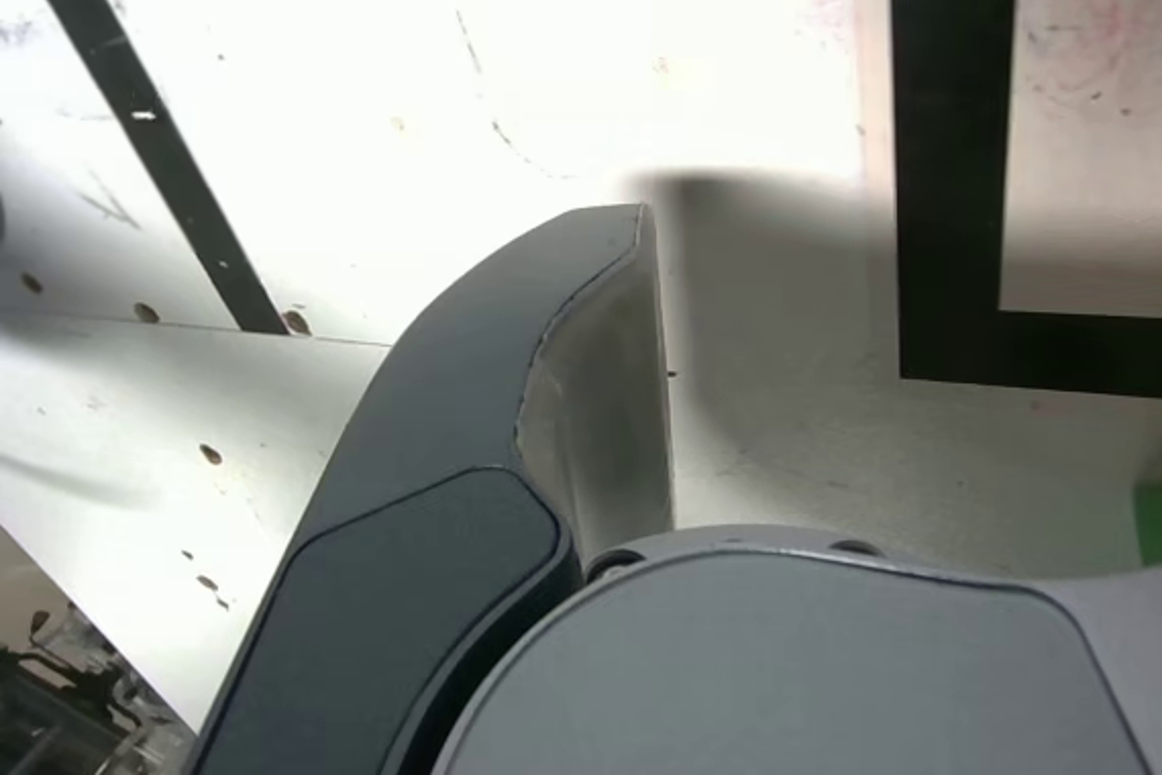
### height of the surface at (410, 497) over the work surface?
9.3 cm

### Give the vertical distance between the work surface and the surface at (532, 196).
0.0 cm

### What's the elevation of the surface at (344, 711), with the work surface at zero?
11.1 cm

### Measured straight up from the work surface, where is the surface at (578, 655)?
10.4 cm

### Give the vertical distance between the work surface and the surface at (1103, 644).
9.3 cm

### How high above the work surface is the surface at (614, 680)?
10.5 cm

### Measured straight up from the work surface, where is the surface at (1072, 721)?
10.0 cm

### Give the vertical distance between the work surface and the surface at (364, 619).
10.5 cm

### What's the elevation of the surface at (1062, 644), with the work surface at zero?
9.4 cm

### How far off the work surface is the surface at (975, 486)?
0.0 cm

